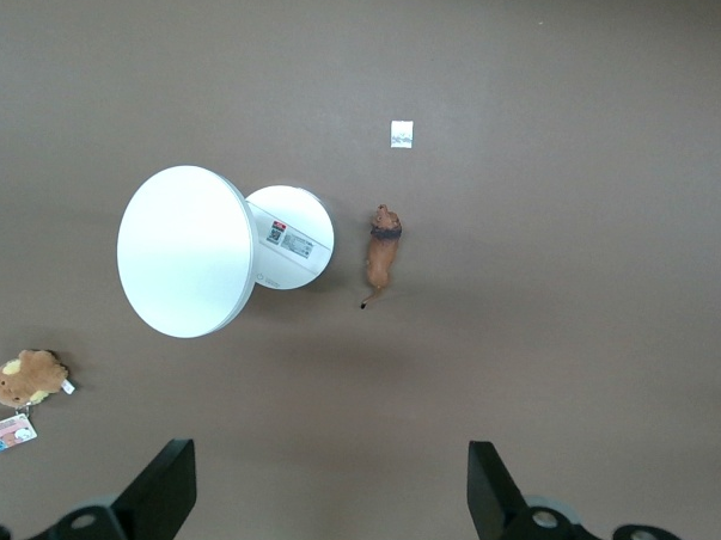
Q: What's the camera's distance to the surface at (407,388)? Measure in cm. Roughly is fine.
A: 59 cm
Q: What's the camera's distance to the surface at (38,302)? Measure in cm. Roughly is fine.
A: 57 cm
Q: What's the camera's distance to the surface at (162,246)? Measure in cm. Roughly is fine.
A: 32 cm
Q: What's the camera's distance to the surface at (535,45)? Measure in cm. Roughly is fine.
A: 51 cm
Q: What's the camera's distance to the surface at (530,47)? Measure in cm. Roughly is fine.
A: 51 cm
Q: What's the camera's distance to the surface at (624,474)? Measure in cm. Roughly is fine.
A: 61 cm
